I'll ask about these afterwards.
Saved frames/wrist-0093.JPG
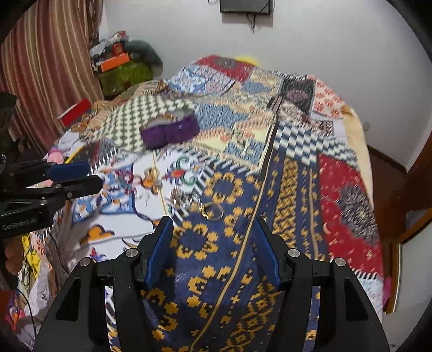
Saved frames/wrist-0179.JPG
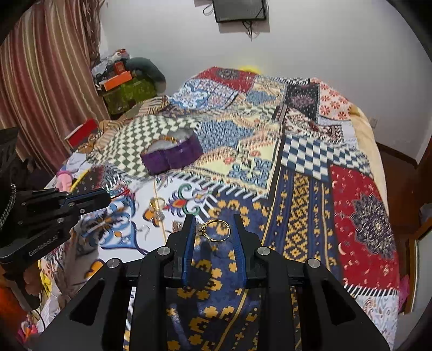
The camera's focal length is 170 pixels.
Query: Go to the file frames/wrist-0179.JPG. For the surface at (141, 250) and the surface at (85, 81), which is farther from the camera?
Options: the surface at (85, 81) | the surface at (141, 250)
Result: the surface at (85, 81)
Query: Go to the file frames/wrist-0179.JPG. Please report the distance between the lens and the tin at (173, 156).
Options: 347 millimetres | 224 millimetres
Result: 224 millimetres
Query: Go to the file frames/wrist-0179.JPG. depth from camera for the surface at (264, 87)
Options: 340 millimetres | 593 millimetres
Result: 593 millimetres
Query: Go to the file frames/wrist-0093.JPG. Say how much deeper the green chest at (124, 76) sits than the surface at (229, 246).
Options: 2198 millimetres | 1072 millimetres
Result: 1072 millimetres
